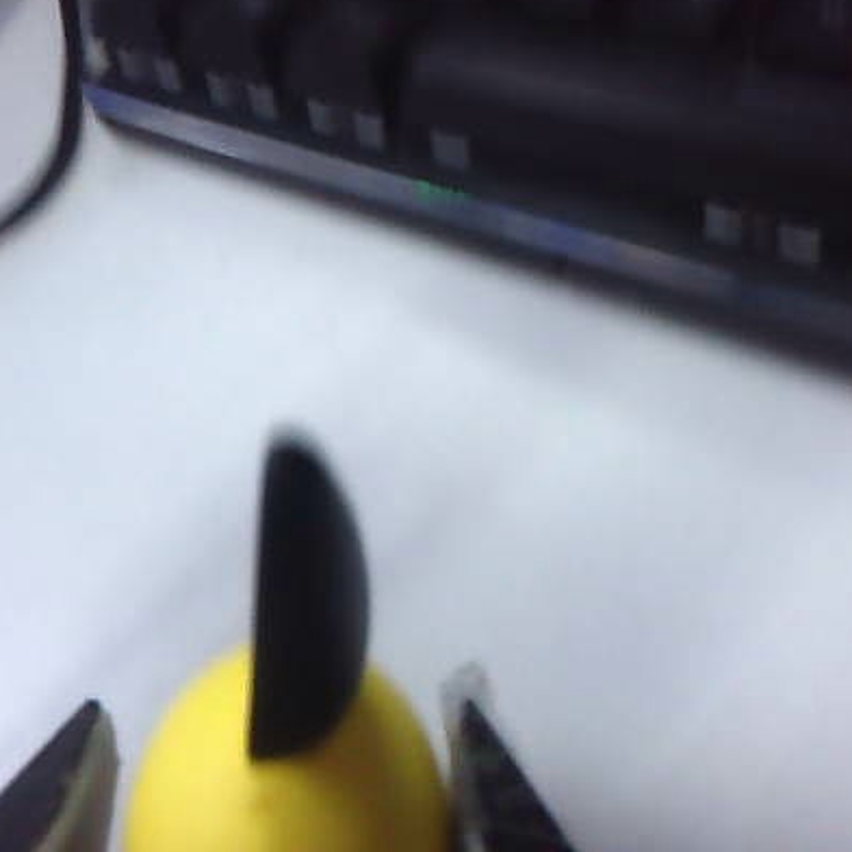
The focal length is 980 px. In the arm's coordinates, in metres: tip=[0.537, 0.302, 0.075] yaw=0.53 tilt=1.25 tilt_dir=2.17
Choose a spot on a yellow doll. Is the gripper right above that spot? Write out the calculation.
Yellow doll: pixel (298, 766)
Going straight down, the gripper lands at: (280, 712)
Offset right in the image: about 0.004 m
Offset up in the image: about -0.008 m
Image right, in the arm's axes = (cos(yaw), sin(yaw)) = (cos(0.53), sin(0.53)) = (0.863, 0.506)
Image up, in the arm's axes = (-sin(yaw), cos(yaw)) = (-0.506, 0.863)
Move = offset right * image right + offset up * image up = 0.004 * (0.863, 0.506) + (-0.008) * (-0.506, 0.863) = (0.008, -0.005) m
Target = tip + move = (0.537, 0.302) + (0.008, -0.005) = (0.545, 0.297) m
Distance to move = sqrt(0.008^2 + (-0.005)^2) = 0.009 m
Lined up (within 0.02 m)? 0.009 < 0.02, so yes
